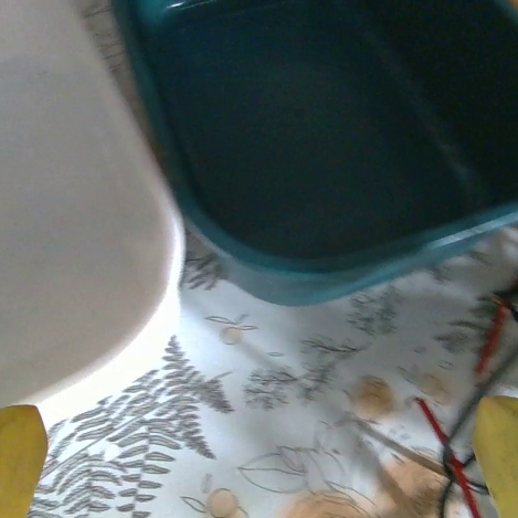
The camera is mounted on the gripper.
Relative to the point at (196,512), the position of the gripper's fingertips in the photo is higher.
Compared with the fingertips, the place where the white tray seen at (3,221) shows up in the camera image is higher.
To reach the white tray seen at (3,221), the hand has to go left.
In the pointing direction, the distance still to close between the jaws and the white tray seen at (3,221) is 13.5 cm.
